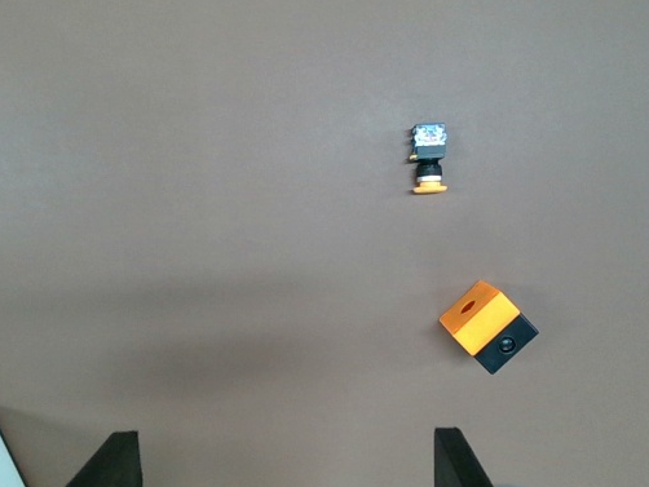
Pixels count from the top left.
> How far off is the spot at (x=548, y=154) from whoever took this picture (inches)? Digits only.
23.4
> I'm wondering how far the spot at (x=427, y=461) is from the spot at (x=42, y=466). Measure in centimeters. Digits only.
50.5
